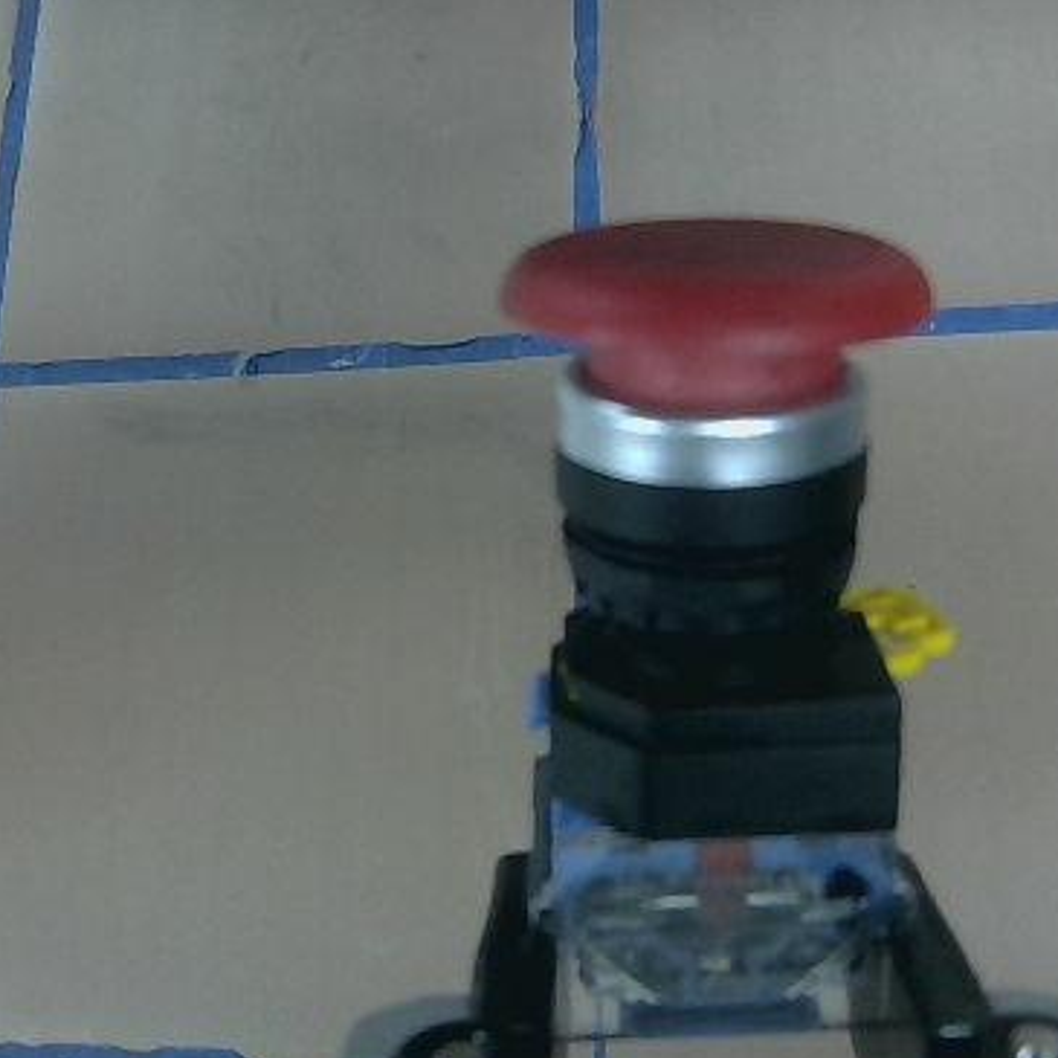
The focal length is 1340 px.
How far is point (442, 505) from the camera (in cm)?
48.0
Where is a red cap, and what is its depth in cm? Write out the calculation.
Pixel: (697, 317)
Endpoints: (529, 325), (929, 307)
Apparent size = √((929 − 529)² + (325 − 307)²) = 400 px
Physical size ≈ 3.8 cm
Depth = focal length × physical size / apparent size = 1340 × 3.8 / 400 = 12.7 cm
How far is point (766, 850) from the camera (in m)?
0.138
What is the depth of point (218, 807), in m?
0.463
